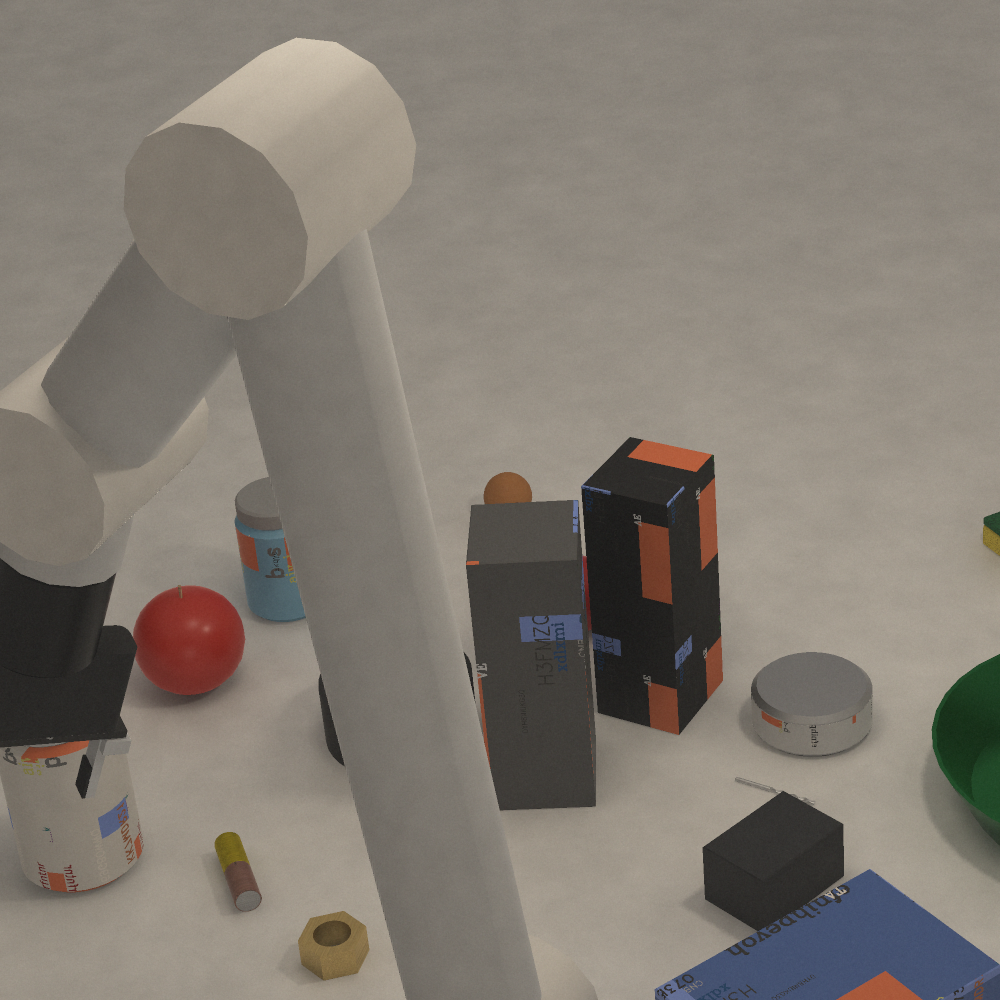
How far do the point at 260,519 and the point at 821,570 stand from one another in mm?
437

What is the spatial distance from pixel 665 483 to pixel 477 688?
9.69 inches

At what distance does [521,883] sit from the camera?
63.80 inches

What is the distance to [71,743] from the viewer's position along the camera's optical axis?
1.588 meters

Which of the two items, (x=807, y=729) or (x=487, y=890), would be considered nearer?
(x=487, y=890)

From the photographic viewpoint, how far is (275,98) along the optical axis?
106.9 centimetres

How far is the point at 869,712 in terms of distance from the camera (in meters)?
1.715

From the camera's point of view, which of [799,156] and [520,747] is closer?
[520,747]

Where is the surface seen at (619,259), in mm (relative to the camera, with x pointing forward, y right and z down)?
(2407, 117, -236)

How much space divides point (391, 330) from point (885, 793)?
0.825m

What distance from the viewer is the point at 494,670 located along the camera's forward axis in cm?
162.5

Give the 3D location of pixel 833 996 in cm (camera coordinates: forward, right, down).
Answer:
(139.7, 19.0, 28.3)

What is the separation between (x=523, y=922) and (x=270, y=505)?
2.062ft

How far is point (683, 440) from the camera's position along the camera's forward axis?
2097 millimetres

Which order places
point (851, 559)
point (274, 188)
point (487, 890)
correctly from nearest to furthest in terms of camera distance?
point (274, 188) → point (487, 890) → point (851, 559)

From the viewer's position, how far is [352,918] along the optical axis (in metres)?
1.573

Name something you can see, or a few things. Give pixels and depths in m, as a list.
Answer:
- battery [237, 871]: 1.626 m

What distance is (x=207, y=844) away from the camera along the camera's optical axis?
1.682 m
